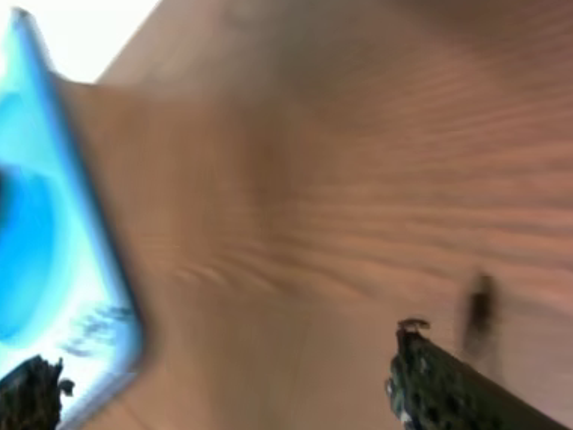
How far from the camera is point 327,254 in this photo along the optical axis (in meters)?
0.333

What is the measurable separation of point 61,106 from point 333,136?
21.3cm

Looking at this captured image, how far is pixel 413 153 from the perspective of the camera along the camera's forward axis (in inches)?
10.91

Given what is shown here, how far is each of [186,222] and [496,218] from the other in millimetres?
344

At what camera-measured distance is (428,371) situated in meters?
0.081

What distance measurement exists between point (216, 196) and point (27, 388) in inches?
15.26

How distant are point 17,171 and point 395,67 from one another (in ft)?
0.697

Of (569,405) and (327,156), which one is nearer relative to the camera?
(569,405)

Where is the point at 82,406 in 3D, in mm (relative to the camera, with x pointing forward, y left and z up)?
(118, 52, -49)

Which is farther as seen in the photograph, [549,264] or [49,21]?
[49,21]

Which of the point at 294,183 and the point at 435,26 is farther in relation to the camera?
the point at 294,183

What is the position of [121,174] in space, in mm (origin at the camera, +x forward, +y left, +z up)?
(709, 249, 61)

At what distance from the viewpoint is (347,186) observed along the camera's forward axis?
318 millimetres

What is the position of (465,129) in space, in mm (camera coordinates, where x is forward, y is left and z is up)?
(252, -85, 42)

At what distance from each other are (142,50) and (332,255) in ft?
1.482

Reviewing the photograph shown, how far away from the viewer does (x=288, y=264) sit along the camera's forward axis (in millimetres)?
370

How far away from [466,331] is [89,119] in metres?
0.802

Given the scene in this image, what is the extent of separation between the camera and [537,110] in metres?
0.225

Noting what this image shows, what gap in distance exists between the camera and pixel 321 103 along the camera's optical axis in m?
0.338

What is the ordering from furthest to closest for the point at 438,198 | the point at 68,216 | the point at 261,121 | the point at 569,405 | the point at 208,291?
the point at 208,291, the point at 261,121, the point at 438,198, the point at 569,405, the point at 68,216

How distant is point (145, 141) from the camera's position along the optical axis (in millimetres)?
622

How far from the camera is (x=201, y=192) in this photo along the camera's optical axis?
1.597 feet

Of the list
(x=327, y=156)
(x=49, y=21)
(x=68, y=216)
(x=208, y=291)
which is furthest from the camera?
(x=49, y=21)
